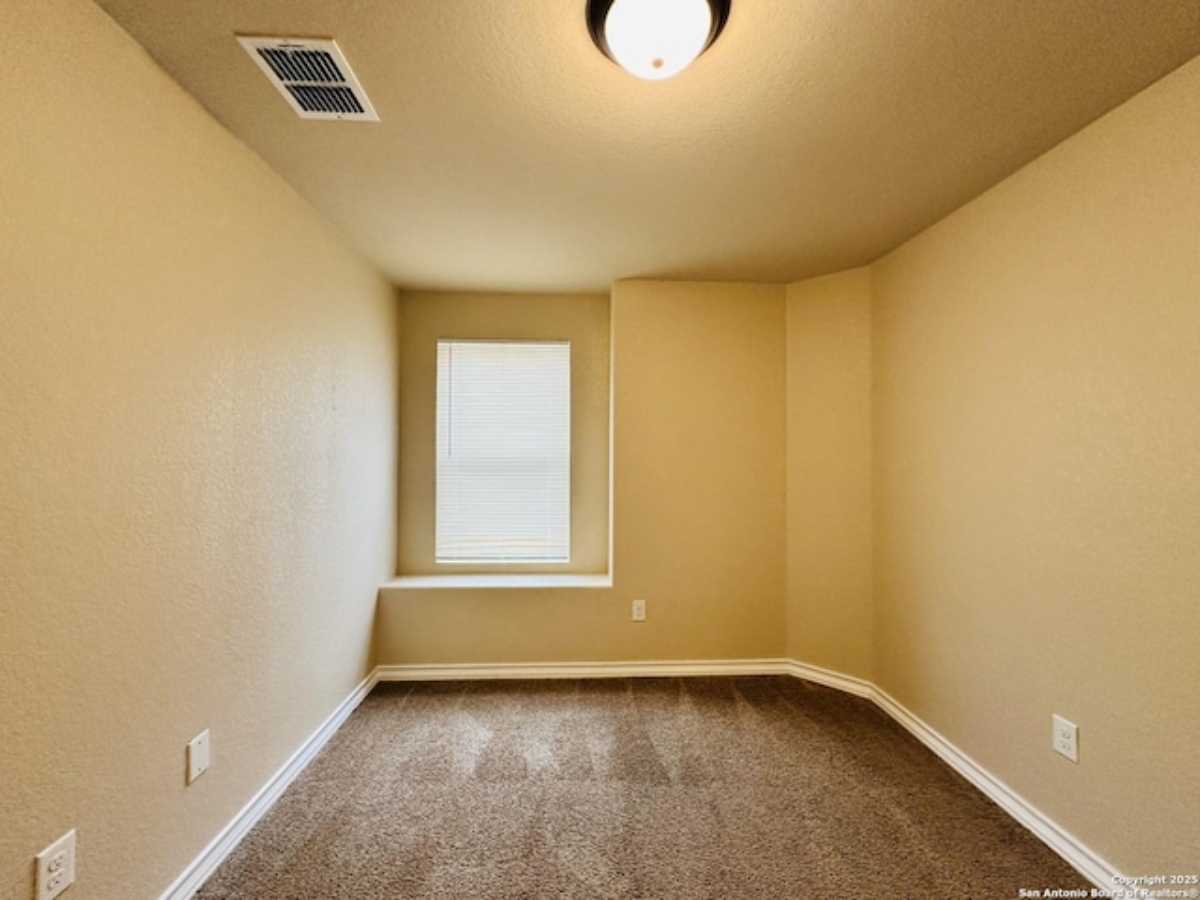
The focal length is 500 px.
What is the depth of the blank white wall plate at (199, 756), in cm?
152.7
